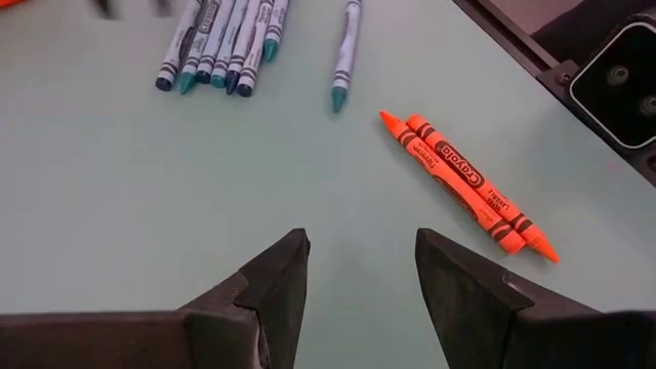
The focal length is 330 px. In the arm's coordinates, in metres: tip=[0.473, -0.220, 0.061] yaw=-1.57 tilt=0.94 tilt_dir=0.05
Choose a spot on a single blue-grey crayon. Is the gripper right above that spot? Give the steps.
Single blue-grey crayon: at (347, 51)
Where the gripper would land: (361, 284)
Error right in the picture ≈ -0.001 m
Error up in the picture ≈ 0.134 m
Picture right, in the arm's axes = (cos(yaw), sin(yaw)) = (cos(-1.57), sin(-1.57)) = (0.001, -1.000)
Picture up, in the arm's axes = (-sin(yaw), cos(yaw)) = (1.000, 0.001)
Move = error right × picture right + error up × picture up = -0.001 × (0.001, -1.000) + 0.134 × (1.000, 0.001) = (0.134, 0.001) m
Target = tip + move = (0.473, -0.220) + (0.134, 0.001) = (0.607, -0.219) m
Length of the move = √(0.134² + 0.001²) = 0.134 m
Lined up (within 0.02 m)? 0.134 ≥ 0.02, so no
